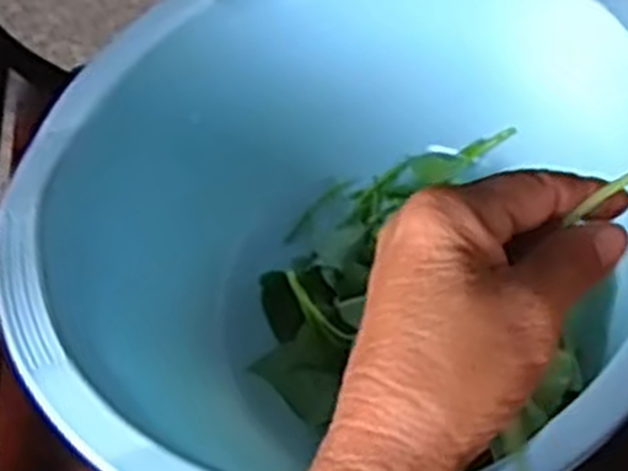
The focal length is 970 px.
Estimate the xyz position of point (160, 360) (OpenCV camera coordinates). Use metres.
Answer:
(-0.083, 0.069, 0.554)

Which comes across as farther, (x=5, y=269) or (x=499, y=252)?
(x=5, y=269)

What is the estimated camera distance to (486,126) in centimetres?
65.4

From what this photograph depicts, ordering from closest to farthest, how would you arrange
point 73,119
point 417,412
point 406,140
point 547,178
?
point 417,412 → point 547,178 → point 73,119 → point 406,140

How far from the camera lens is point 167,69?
0.583 m

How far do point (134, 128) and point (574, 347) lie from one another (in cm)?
28.2

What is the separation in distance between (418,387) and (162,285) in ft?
1.102

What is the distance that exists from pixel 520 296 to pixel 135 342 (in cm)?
31.3

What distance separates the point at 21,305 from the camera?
1.616ft

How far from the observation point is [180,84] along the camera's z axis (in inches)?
23.28

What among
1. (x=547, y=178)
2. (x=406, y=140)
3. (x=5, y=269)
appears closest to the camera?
(x=547, y=178)

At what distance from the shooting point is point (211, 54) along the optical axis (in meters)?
0.599

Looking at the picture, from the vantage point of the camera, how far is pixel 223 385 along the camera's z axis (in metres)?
0.595

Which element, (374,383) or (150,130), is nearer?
(374,383)

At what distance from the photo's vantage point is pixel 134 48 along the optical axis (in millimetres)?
576

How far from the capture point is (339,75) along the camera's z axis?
640mm

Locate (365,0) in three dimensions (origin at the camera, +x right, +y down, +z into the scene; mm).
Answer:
(33, -144, 606)

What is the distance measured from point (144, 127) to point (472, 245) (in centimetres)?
33.7

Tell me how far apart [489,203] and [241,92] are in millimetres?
358

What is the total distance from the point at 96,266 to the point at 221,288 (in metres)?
0.102

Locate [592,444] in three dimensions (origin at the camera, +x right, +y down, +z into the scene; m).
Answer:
(0.126, 0.095, 0.427)

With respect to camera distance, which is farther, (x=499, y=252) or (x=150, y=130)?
(x=150, y=130)

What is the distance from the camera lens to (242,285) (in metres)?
0.642
